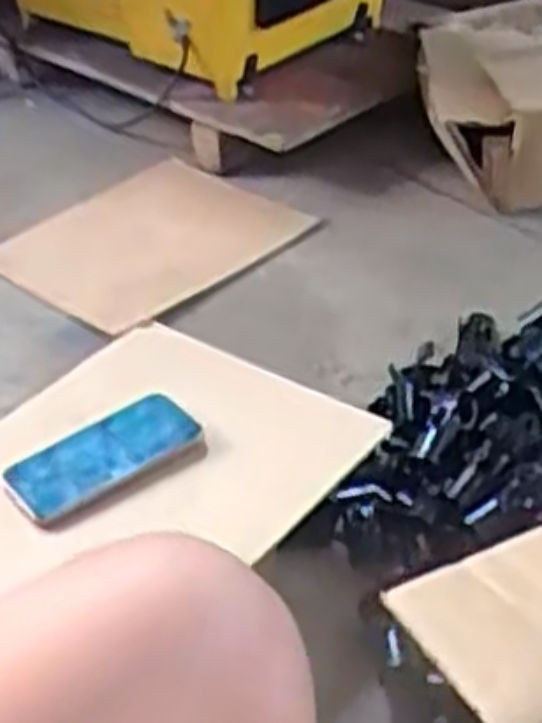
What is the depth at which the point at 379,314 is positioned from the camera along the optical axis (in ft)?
4.162

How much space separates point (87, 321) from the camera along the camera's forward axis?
1249 millimetres

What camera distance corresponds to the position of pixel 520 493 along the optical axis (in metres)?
0.934

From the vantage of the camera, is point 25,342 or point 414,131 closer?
point 25,342

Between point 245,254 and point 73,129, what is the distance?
1.743 ft

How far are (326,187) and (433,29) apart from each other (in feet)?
1.016

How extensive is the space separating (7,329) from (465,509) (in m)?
0.553

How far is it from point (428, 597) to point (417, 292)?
56.6cm

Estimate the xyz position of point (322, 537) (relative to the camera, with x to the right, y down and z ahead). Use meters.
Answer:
(0.042, 0.143, 0.993)

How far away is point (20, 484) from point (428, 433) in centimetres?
33.9

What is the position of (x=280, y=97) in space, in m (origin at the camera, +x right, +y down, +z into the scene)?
(0.012, -0.329, 1.488)

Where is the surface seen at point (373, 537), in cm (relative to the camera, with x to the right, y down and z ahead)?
(8.2, 14.0, 97.9)

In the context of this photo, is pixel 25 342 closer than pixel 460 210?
Yes

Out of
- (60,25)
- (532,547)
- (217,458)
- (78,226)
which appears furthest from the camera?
(60,25)

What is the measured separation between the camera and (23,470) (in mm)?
901

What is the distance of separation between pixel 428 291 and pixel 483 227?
0.415ft

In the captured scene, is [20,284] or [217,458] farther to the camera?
[20,284]

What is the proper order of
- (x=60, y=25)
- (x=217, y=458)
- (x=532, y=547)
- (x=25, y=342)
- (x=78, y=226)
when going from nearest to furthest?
1. (x=532, y=547)
2. (x=217, y=458)
3. (x=25, y=342)
4. (x=78, y=226)
5. (x=60, y=25)

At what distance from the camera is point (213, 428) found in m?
0.935

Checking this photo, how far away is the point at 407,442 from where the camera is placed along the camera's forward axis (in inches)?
40.22

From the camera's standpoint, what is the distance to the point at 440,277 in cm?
130.3

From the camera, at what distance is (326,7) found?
158.6cm

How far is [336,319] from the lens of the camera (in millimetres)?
1290
